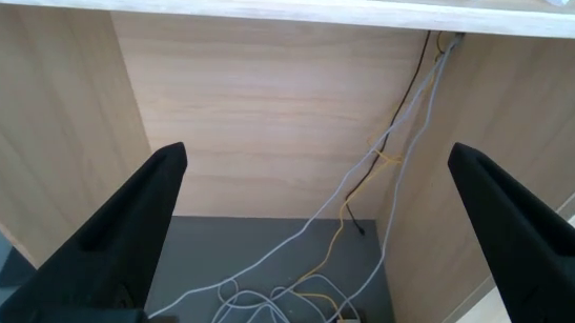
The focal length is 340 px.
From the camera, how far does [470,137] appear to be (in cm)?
70.7

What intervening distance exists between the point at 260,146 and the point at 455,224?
0.548m

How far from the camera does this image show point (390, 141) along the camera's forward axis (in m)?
1.009

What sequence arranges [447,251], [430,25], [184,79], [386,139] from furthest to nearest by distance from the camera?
[386,139] > [184,79] > [447,251] > [430,25]

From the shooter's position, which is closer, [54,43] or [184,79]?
[54,43]

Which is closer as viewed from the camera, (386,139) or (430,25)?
(430,25)

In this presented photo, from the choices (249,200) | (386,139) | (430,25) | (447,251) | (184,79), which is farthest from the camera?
(249,200)

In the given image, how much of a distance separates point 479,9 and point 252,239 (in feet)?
3.452

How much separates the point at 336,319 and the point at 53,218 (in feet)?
2.569

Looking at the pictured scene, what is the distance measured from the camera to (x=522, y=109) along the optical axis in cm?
56.6

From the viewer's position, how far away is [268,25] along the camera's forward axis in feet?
2.596

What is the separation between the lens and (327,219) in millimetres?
1257

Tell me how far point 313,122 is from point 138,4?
74.4 cm

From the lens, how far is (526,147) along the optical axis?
0.552 m

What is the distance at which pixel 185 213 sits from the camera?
1252 mm

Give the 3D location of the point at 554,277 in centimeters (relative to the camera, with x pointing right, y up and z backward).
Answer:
(6.0, -2.6, -7.9)

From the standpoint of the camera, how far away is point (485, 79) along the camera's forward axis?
66.6 centimetres

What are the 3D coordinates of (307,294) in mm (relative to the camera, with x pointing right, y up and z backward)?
(63, -406, -1087)

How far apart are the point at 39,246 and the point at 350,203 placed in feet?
2.849

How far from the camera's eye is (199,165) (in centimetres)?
108.8

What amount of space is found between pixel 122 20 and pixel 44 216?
43.7 centimetres

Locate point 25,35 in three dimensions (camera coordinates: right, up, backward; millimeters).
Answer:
(-382, 184, -539)
